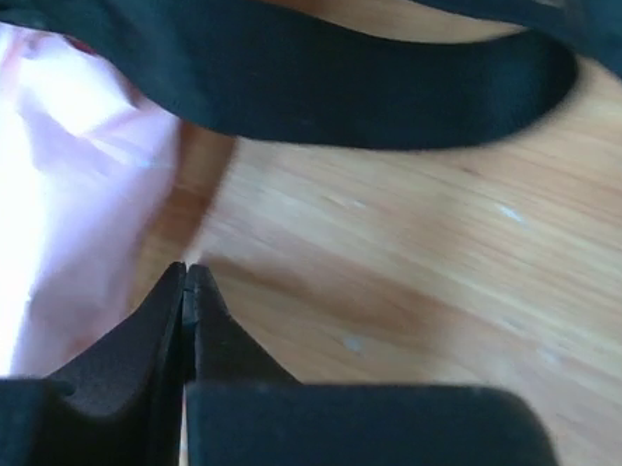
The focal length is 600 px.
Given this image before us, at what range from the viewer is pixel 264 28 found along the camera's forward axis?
11.8 centimetres

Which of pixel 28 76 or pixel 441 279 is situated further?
pixel 441 279

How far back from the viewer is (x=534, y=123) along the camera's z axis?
0.14 meters

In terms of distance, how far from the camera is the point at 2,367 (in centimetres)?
11.5

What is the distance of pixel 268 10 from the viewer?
4.66 inches

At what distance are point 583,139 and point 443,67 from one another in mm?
33

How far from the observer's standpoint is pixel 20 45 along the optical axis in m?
0.11

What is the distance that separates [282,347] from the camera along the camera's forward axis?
0.487 ft

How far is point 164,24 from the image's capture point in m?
0.11

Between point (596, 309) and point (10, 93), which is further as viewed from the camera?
point (596, 309)

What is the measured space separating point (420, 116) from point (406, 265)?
34 millimetres

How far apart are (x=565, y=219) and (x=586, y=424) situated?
1.69 inches

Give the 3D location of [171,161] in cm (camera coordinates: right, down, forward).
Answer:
(-3.1, -1.6, 12.9)

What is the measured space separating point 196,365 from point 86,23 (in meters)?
0.07

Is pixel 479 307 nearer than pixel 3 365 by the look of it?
No

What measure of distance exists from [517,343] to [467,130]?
1.86 inches

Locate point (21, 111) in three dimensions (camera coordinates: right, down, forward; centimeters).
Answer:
(-5.8, -2.4, 11.2)

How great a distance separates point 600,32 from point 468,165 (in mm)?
38

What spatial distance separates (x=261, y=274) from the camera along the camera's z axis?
0.489 ft

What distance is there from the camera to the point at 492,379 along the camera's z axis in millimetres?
140

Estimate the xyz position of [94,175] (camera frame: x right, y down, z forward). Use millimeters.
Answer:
(-44, -12, 118)
